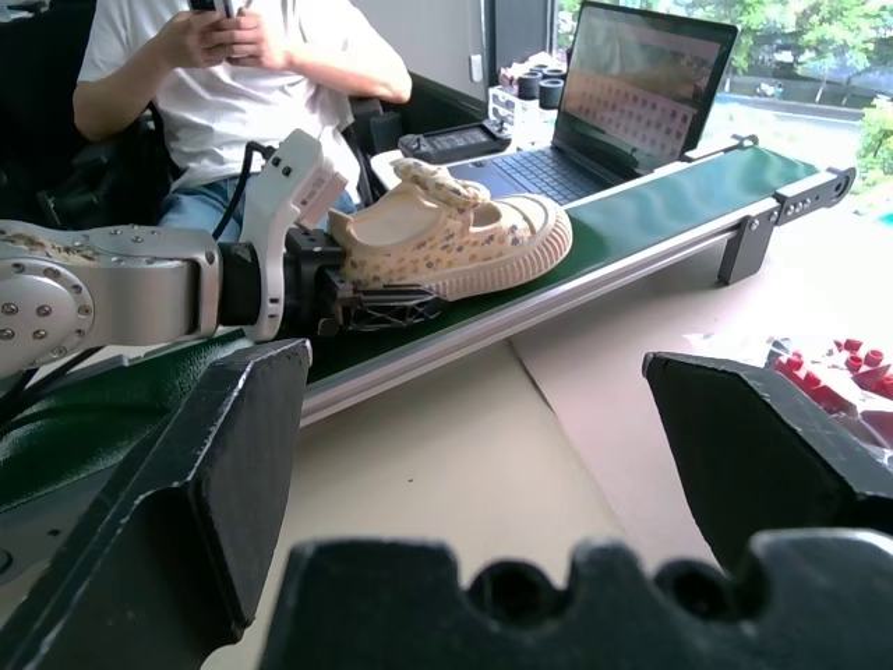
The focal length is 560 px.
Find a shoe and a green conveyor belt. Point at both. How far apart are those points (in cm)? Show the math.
Shoe: at (436, 233), depth ≈ 33.0 cm
Green conveyor belt: at (78, 432), depth ≈ 30.5 cm
Difference across the image ≈ 22.9 cm
Depth difference = 33.0 - 30.5 = 2.5 cm
Total distance = sqrt(difference across the image^2 + depth difference^2) = sqrt(22.9^2 + 2.5^2) = 23.0 cm
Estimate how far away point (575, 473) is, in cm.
33.4
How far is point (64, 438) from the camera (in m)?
0.30
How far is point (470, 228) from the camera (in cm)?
33.7
